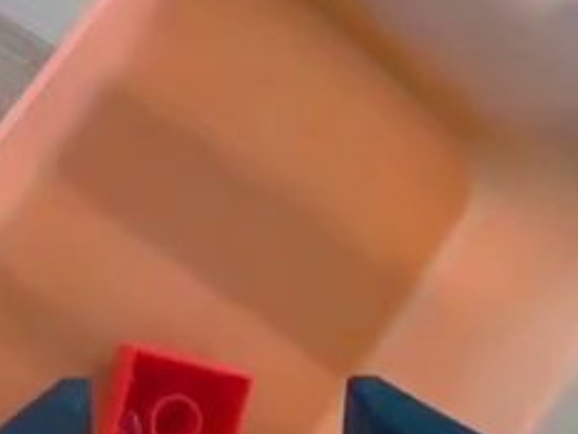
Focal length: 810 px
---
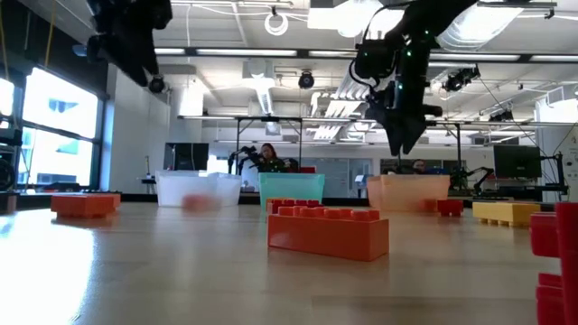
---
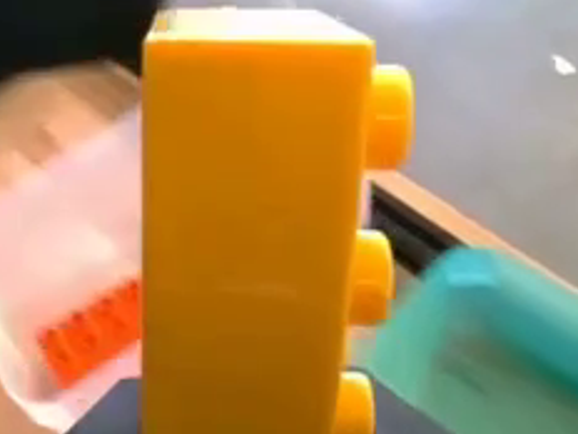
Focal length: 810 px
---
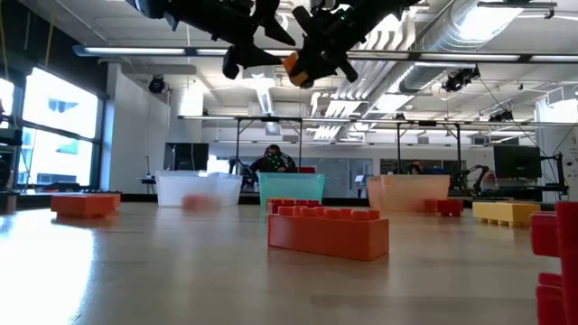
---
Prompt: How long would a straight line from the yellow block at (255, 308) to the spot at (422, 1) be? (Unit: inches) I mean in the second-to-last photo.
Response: 76.5 inches

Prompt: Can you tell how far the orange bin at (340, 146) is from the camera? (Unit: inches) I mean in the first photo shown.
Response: 9.5 inches

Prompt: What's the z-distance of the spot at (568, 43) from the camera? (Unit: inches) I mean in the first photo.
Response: 8.1 inches

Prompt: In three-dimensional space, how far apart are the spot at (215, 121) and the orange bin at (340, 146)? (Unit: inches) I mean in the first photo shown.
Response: 1.5 inches

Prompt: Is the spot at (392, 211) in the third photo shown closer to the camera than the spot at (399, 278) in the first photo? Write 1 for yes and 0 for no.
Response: 0

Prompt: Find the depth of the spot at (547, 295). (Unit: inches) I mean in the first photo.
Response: 8.2 inches

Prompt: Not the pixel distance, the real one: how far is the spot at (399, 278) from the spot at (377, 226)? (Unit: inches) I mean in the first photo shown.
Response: 0.7 inches

